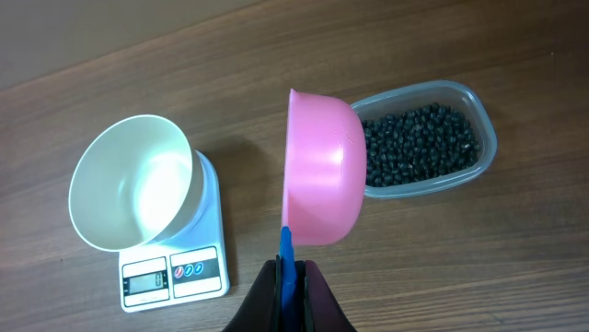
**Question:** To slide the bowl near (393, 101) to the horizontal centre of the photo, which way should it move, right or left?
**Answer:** left

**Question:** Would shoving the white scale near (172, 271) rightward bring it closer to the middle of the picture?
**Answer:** yes

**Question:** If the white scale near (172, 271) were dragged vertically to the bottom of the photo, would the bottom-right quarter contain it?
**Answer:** no

